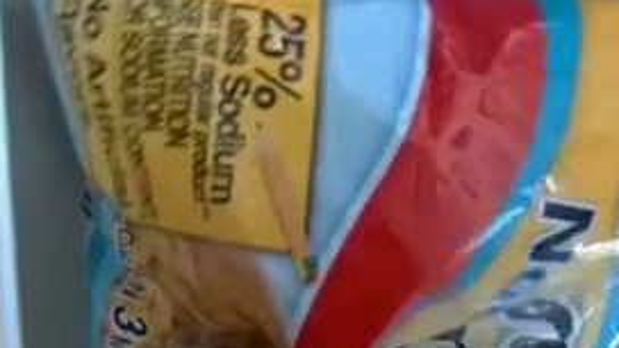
Q1. Could you estimate how far the surface at (x=560, y=155) is from the camera, in meters?
A1. 0.101 meters

Q2. I want to know how far the surface at (x=560, y=155) is from the surface at (x=310, y=17). Give it in meters.
A2. 0.037 meters

Q3. Give the depth of the surface at (x=137, y=344) relative to the camera. Give it in meters.
A3. 0.108 meters

Q4. Looking at this photo, what's the depth of the surface at (x=617, y=158), in meters?
A4. 0.103 meters

